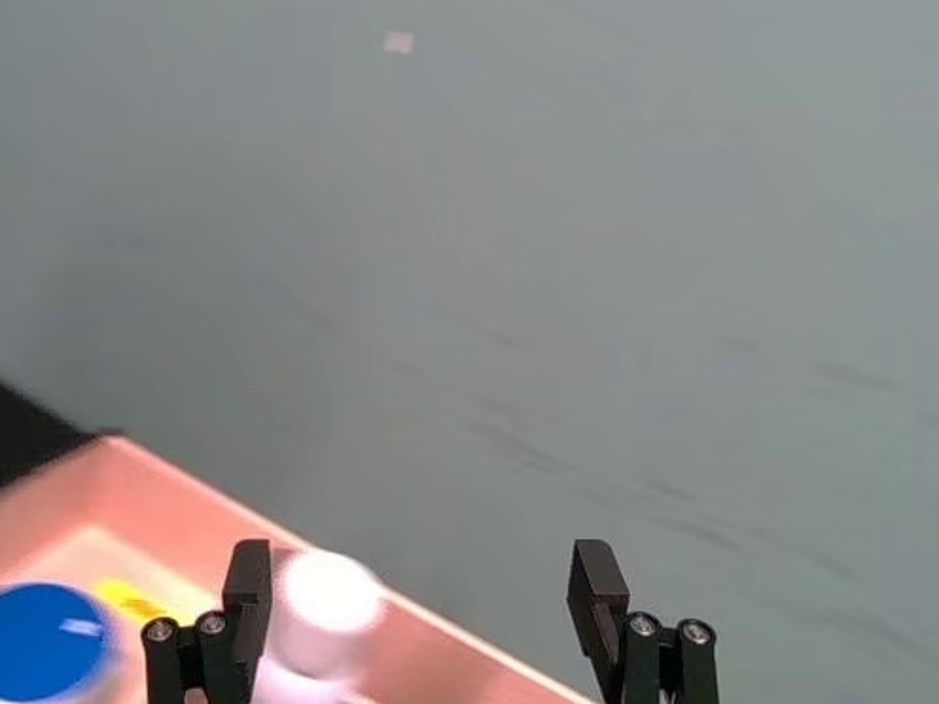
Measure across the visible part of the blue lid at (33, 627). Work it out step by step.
Physical size ≈ 4.1 cm
Edge pixels: (33, 583), (33, 701)
Size in pixels = 701 − 583 = 118 px
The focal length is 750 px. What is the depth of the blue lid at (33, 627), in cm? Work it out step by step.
Depth = focal length × physical size ÷ size in pixels = 750 × 4.1 ÷ 118 = 26.1 cm
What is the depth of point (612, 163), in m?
0.418
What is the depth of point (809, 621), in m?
0.436
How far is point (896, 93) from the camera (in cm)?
36.2
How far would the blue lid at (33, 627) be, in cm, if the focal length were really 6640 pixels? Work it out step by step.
Depth = focal length × physical size ÷ size in pixels = 6640 × 4.1 ÷ 118 = 230.7 cm
